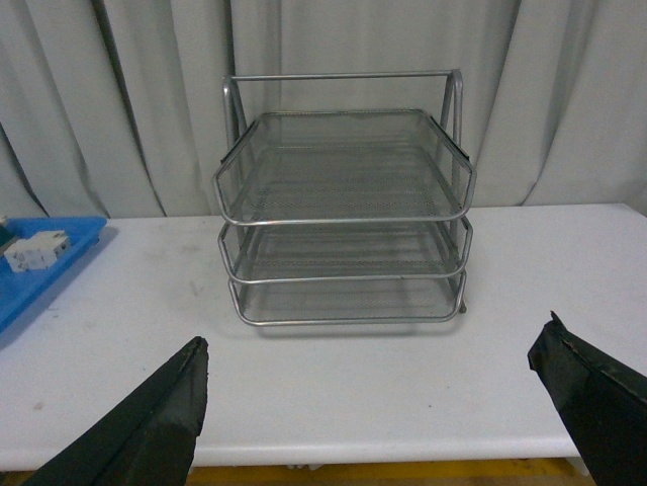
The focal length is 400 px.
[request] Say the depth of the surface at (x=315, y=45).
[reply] 57.9 centimetres
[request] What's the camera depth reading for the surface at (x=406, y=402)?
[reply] 39.2 centimetres
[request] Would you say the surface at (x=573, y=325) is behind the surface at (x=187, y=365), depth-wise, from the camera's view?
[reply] Yep
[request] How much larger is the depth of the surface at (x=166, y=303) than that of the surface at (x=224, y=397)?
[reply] 12.9 centimetres
